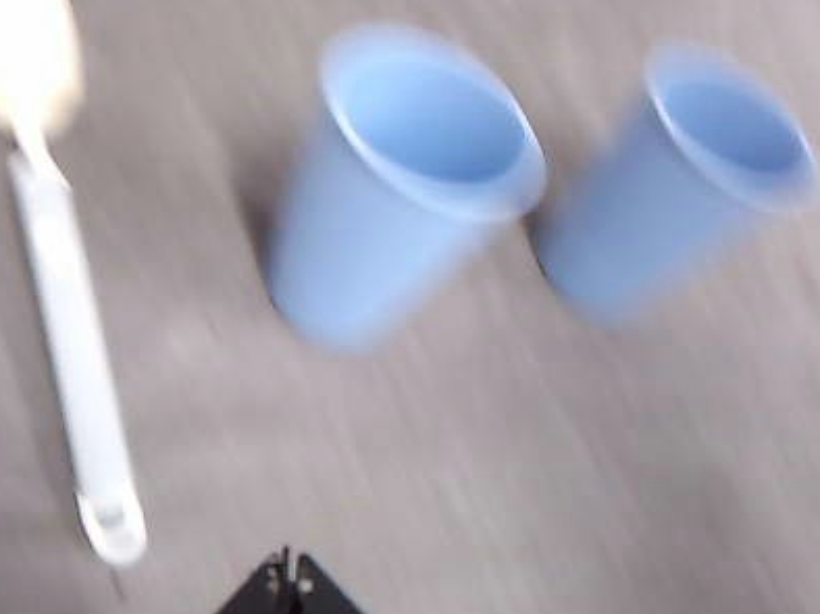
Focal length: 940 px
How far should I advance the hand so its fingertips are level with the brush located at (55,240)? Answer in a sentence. The approach depth from the fingertips to the brush located at (55,240) is about 25 centimetres.
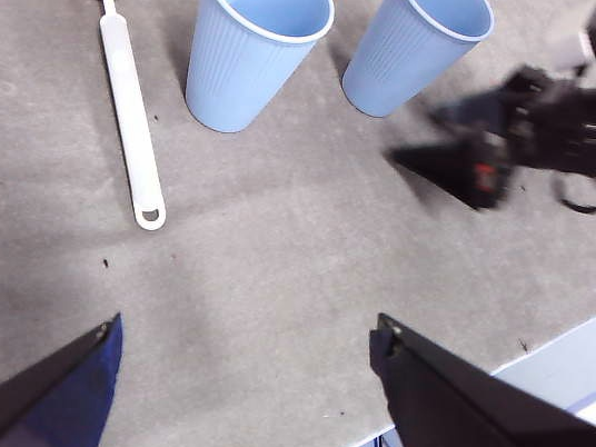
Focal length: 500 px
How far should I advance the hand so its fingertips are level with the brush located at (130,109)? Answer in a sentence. The approach depth from the fingertips to the brush located at (130,109) is about 23 centimetres.
